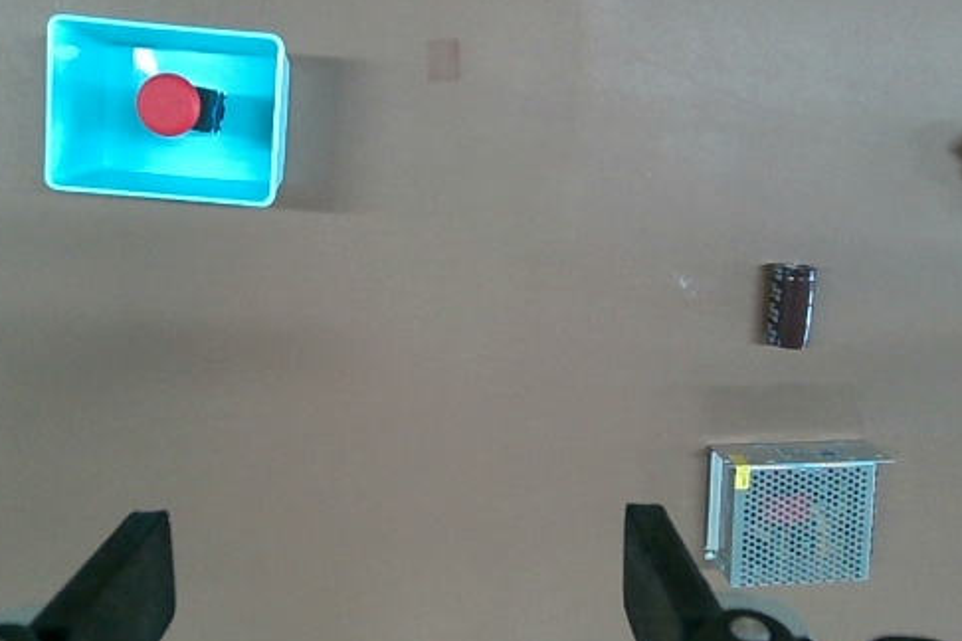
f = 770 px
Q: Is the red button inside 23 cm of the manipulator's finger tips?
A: nope
